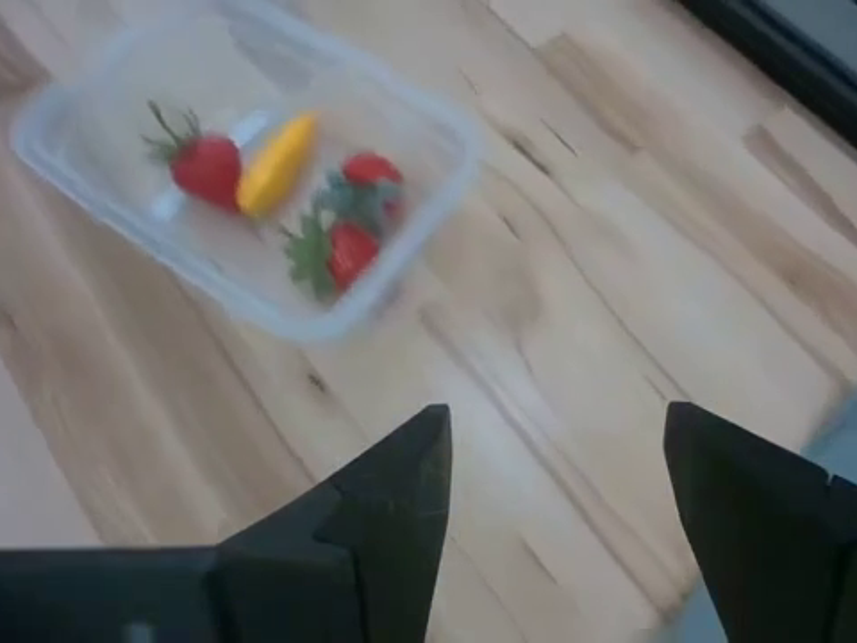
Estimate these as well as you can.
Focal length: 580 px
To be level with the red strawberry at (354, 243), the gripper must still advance 6.0 in.
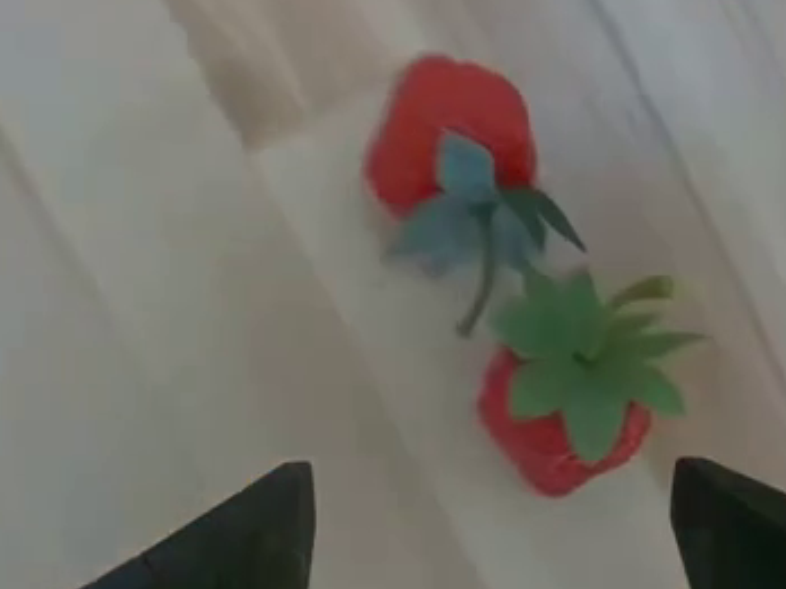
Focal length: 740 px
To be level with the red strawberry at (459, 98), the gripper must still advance 1.8 in.
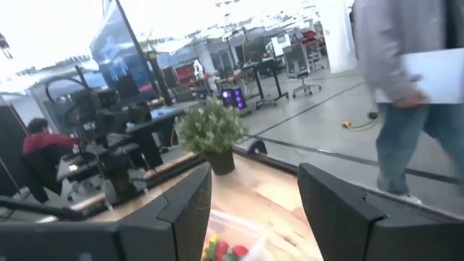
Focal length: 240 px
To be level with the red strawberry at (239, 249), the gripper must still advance 6.8 in.
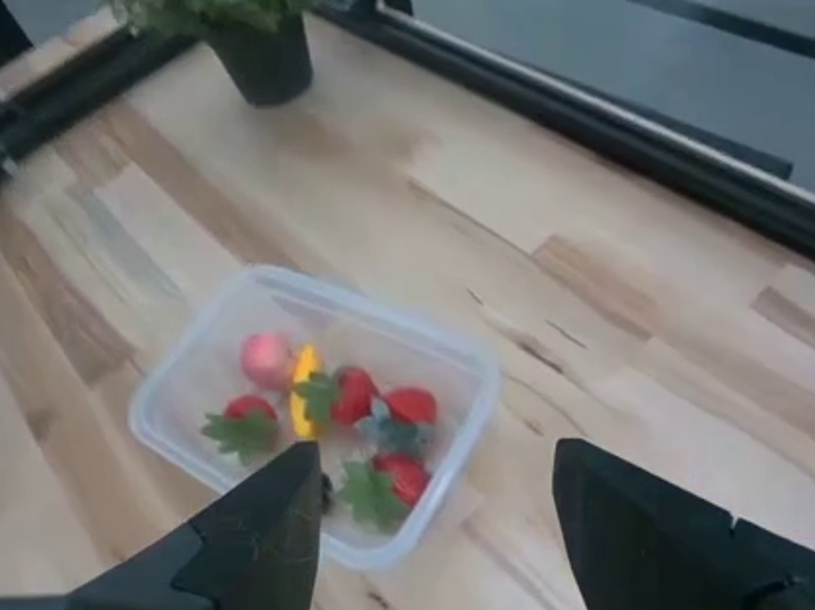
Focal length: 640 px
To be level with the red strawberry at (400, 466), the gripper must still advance 6.9 in.
